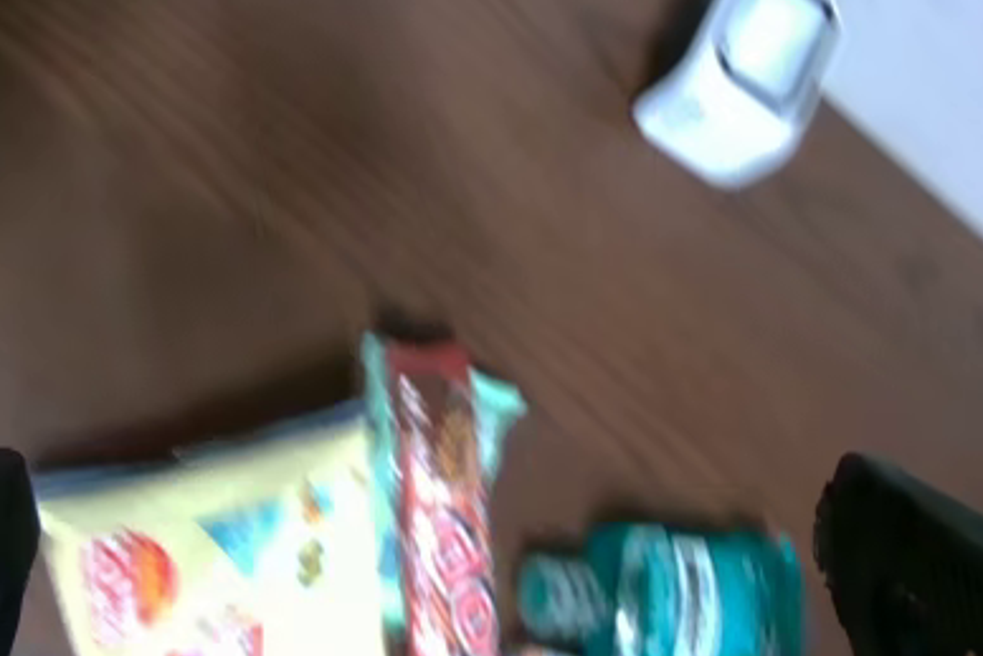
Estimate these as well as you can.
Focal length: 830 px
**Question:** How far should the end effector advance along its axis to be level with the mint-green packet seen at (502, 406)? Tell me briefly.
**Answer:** Around 25 centimetres to go.

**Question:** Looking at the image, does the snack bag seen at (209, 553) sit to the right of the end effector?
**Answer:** no

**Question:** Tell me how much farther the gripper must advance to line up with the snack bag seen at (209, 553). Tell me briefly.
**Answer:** 15 centimetres.

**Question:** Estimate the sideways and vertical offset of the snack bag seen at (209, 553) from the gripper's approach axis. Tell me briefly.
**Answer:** Move the gripper 8 centimetres left and 18 centimetres down.

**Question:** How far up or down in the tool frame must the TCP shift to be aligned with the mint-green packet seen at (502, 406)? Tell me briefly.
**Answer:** Shift 19 centimetres down.

